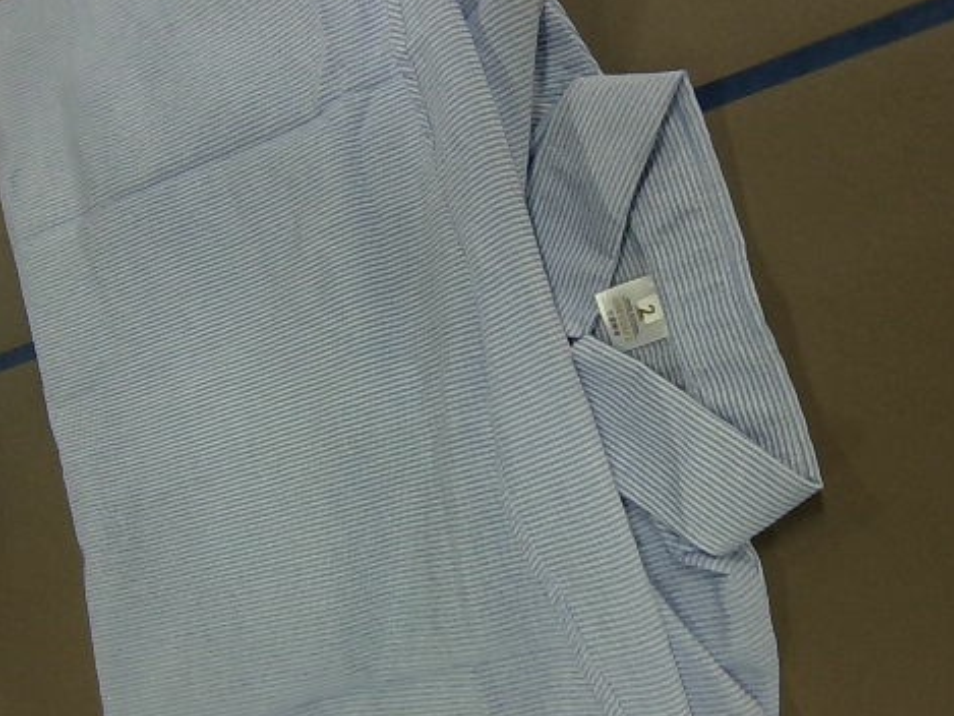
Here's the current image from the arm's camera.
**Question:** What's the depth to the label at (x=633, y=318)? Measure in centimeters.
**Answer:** Estimated at 37.1 cm.

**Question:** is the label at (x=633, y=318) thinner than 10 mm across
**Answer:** No

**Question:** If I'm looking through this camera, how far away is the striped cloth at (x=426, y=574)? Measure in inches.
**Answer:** Maybe 16.1 in.

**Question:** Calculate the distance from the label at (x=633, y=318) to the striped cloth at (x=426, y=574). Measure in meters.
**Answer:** Approximately 0.143 m.

